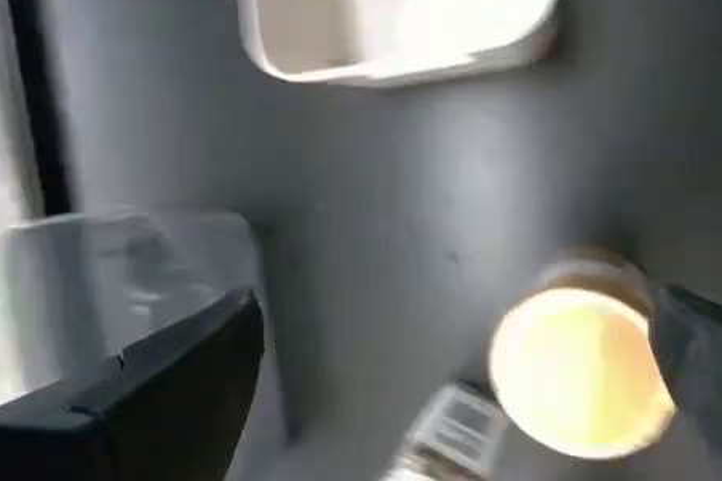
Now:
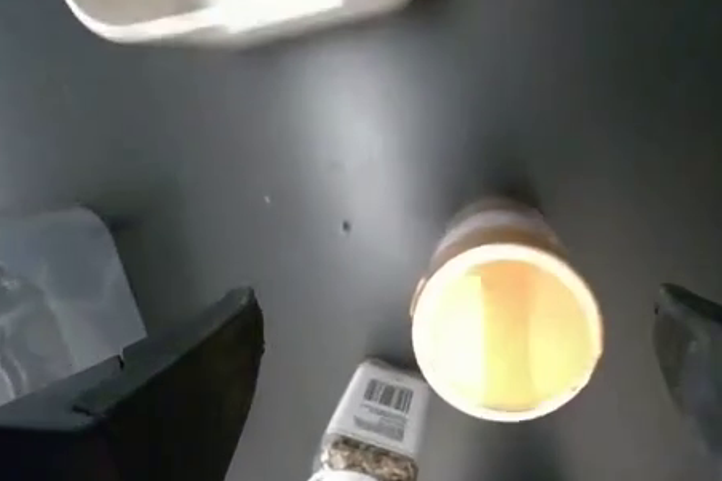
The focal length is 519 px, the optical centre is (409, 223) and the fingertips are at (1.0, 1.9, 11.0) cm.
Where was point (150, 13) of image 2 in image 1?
[317, 65]
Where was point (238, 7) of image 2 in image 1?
[387, 61]
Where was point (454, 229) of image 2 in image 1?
[548, 271]
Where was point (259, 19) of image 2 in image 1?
[402, 71]
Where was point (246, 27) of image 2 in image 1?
[391, 75]
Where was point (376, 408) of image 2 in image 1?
[457, 427]
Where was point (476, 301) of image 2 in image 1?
[557, 341]
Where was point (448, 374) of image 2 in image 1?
[525, 407]
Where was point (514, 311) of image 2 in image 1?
[592, 354]
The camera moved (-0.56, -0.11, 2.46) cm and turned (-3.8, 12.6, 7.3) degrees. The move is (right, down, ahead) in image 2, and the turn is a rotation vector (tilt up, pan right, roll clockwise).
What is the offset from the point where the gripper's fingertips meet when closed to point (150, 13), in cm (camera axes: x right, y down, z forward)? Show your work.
Same point in image 1: (317, 65)
Lens distortion: small, but there's too little parallax to triangulate reliably
Estimated depth ≈ 23.0 cm
Right of the camera ≈ -11.6 cm
Down from the camera ≈ -9.4 cm
Offset = (right, down, depth) - fingertips = (-11.6, -9.4, 23.0) - (1.0, 1.9, 11.0) = (-12.6, -11.3, 12.0) cm
Between the fingers? no
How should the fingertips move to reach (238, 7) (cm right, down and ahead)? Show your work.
Same point in image 1: (387, 61)
Lens distortion: small, but there's too little parallax to triangulate reliably
Estimated depth ≈ 18.8 cm
Right of the camera = (x - centre x) × depth / focal length = (238 - 409) × 18.8 / 519 = -6.2 cm
Down from the camera = (y - centre y) × depth / focal length = (7 - 223) × 18.8 / 519 = -7.8 cm
Offset = (right, down, depth) - fingertips = (-6.2, -7.8, 18.8) - (1.0, 1.9, 11.0) = (-7.2, -9.7, 7.8) cm
Between the fingers? no
